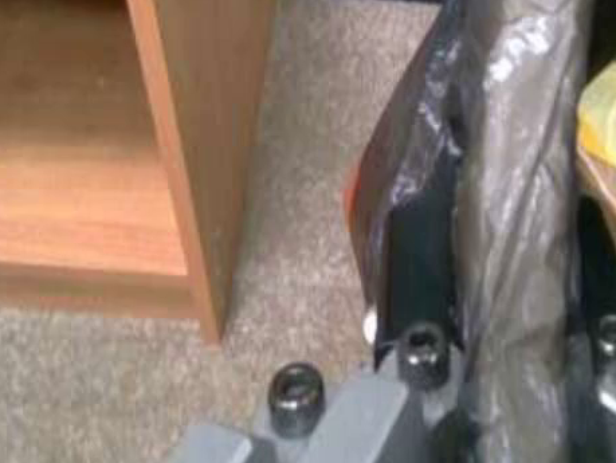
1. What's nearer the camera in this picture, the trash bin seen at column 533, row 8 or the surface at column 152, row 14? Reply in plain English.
The trash bin seen at column 533, row 8.
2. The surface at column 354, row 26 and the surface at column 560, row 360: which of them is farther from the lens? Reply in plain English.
It's the surface at column 354, row 26.
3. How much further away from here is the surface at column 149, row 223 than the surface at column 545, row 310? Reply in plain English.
Depth difference is 33.1 cm.
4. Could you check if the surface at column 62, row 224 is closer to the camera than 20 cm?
no
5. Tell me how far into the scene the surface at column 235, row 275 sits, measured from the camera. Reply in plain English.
Roughly 48.4 cm.
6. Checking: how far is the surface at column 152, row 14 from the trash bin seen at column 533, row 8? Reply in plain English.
It's about 20.2 cm.
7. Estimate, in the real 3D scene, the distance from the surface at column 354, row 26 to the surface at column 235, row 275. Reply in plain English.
My estimate is 21.9 cm.
